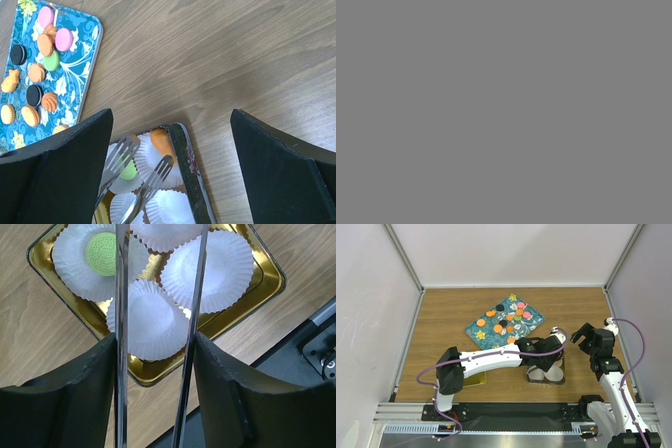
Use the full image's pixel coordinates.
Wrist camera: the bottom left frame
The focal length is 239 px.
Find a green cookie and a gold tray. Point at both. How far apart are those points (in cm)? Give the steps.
Green cookie: at (102, 254), depth: about 23.9 cm
Gold tray: at (259, 277), depth: about 24.6 cm
Gap across the image: about 16.3 cm
Depth gap = 24.6 - 23.9 = 0.7 cm
Straight-line distance = sqrt(gap across the image^2 + depth gap^2) = sqrt(16.3^2 + 0.7^2) = 16.3 cm
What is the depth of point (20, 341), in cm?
27.6
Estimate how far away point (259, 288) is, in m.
0.238
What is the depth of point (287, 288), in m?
0.263
